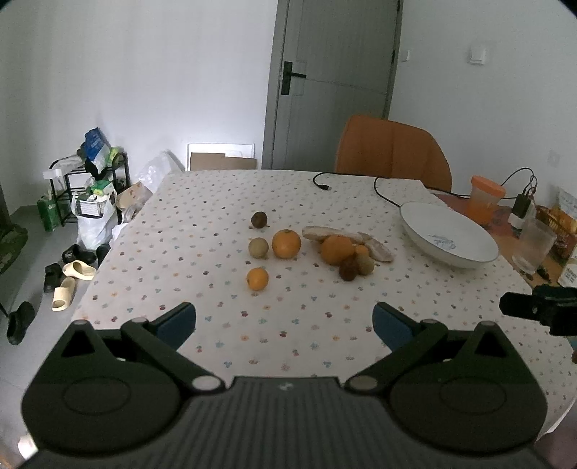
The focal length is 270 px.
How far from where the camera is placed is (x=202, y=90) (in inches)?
57.95

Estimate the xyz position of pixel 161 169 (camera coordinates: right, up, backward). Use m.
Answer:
(-0.767, 0.441, -1.483)

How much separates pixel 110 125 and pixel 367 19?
191.5 cm

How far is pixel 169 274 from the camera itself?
0.301 meters

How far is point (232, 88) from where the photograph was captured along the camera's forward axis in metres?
1.497

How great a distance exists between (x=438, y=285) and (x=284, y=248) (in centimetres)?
22.3

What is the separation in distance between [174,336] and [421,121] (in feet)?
5.520

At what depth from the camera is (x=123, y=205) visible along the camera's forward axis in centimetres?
146.1

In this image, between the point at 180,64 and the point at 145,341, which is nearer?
the point at 145,341

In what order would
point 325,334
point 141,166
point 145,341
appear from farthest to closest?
point 141,166 → point 325,334 → point 145,341

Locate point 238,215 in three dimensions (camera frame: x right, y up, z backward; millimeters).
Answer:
(-80, 43, -440)

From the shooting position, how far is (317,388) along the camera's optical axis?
5.7 centimetres

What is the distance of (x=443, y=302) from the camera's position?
30.3cm

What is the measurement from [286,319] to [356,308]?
3.16 inches

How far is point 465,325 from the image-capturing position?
0.268m

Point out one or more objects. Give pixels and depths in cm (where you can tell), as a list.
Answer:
- dark fruit (259, 219): 40.4 cm
- rack (123, 170): 160.7 cm
- green-brown fruit (258, 248): 34.0 cm
- black cable (377, 191)
- orange chair (393, 155): 88.5 cm
- banana (315, 232): 35.8 cm

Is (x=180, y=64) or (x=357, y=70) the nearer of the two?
(x=180, y=64)

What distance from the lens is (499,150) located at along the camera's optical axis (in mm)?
824
